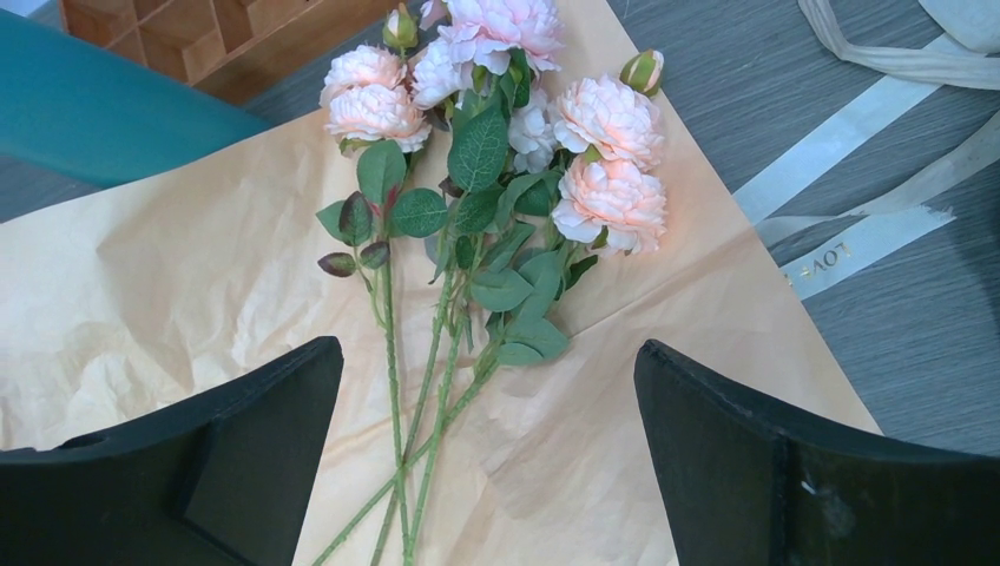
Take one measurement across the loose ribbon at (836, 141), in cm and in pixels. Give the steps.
True size ≈ 2.3 cm
Edges: (823, 124), (846, 154)
Size in the image = √((846 - 823)² + (154 - 124)²) = 38 px
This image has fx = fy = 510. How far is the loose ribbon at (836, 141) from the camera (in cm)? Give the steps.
Depth = focal length · true size / size in the image = 510 · 2.3 / 38 = 30.9 cm
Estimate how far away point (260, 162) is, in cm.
38.8
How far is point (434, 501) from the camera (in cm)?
37.4
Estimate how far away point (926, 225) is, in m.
0.30
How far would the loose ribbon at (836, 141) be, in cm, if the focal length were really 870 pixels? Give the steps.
Depth = focal length · true size / size in the image = 870 · 2.3 / 38 = 52.7 cm
